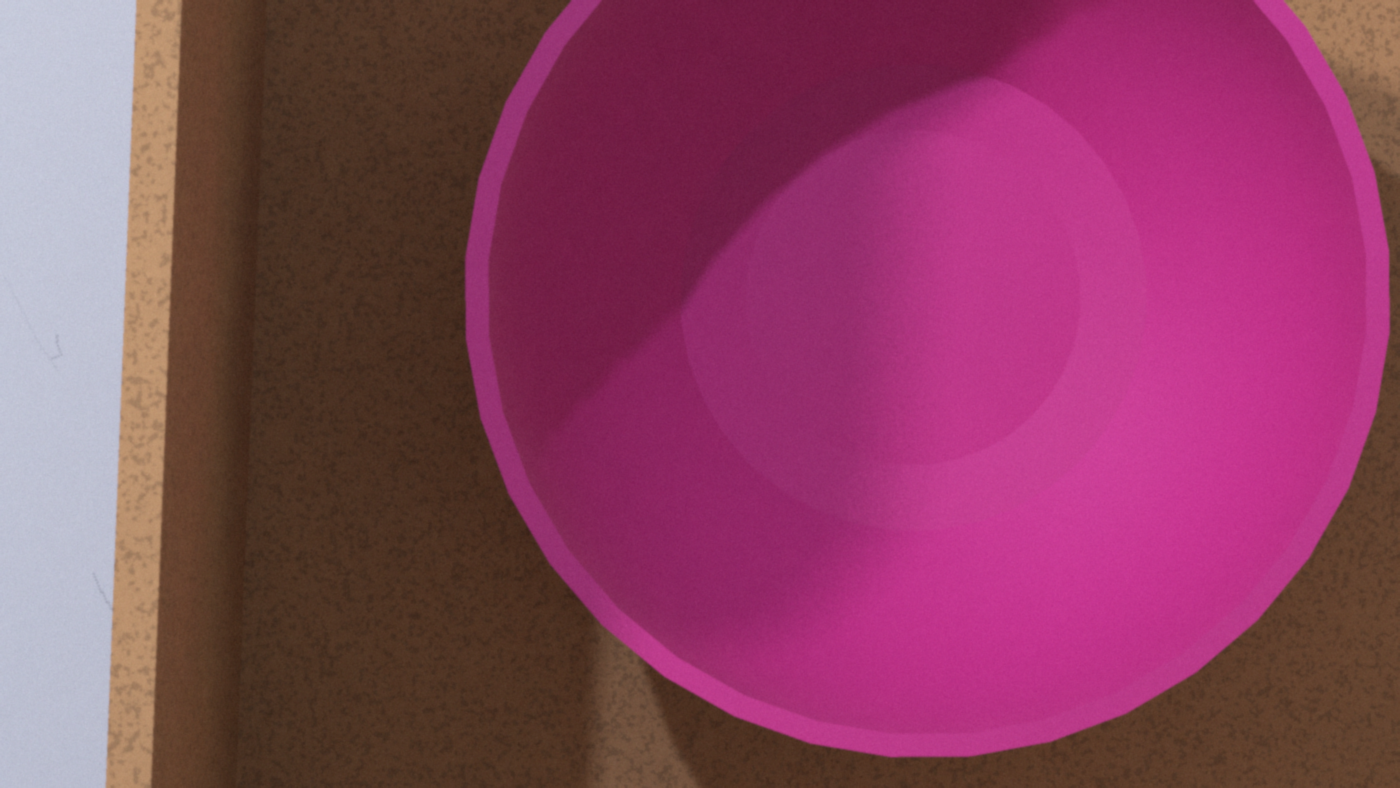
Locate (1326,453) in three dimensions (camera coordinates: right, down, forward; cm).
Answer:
(8.2, 0.8, 68.5)

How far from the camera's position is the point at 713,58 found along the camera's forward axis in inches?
28.14

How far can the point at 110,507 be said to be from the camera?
2.407ft

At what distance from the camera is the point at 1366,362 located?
0.681m

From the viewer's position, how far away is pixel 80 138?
73.3 centimetres

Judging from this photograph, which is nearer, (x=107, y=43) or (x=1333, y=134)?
(x=1333, y=134)

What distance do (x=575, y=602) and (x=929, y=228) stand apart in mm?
71

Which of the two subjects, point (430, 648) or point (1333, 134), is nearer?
point (1333, 134)

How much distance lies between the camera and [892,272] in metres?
0.726

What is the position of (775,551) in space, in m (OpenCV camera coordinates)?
(0.010, 0.022, 0.719)

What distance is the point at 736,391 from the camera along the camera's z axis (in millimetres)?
726

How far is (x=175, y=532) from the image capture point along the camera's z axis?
2.071ft

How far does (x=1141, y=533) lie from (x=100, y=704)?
5.79 inches

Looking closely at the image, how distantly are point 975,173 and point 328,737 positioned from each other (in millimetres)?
119

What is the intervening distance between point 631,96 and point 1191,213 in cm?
7.8

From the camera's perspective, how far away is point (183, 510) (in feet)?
2.100
